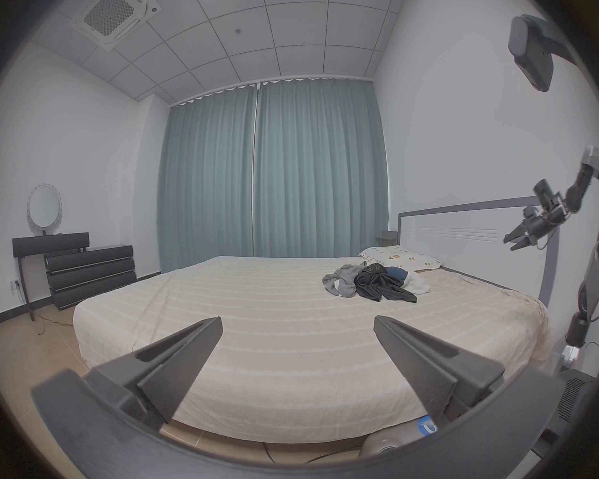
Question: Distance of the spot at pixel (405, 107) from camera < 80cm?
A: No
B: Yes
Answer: A

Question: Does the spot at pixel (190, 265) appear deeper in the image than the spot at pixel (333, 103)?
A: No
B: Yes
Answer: B

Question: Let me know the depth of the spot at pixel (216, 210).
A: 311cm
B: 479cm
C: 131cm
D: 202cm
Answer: D

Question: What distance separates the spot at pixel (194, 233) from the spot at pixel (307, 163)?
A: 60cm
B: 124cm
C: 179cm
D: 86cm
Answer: C

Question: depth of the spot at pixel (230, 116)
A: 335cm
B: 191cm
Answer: B

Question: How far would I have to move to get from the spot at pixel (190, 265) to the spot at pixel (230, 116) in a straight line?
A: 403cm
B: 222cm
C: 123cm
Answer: B

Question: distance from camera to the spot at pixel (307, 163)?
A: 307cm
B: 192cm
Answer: B

